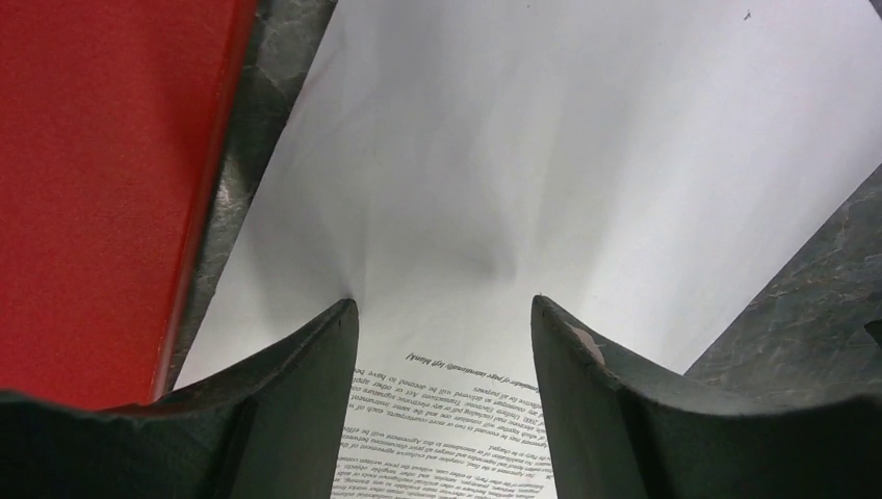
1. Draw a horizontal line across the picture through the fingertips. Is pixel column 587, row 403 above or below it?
below
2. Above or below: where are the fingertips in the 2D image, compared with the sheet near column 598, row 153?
below
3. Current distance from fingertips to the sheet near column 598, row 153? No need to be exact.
7 cm
